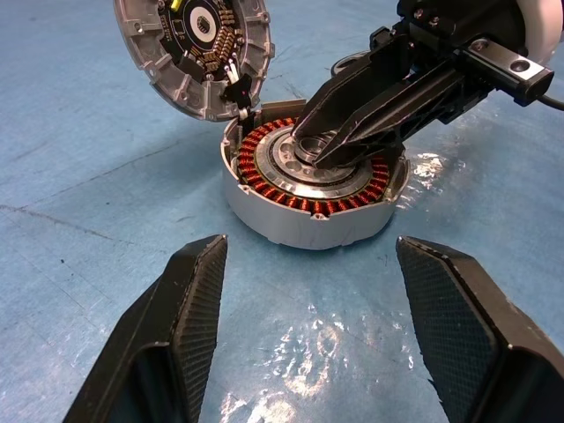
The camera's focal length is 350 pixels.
camera range to pixel [195, 229] - 174 millimetres
depth difference (pixel [478, 247] farther than pixel [265, 196]) - 29 millimetres
pixel [174, 145] z-depth - 215 millimetres
d(pixel [195, 229], pixel [478, 247]) - 148 millimetres
depth of pixel [103, 196] - 181 millimetres
depth at pixel [289, 129] - 189 millimetres
camera-to-pixel [451, 244] distance - 184 millimetres
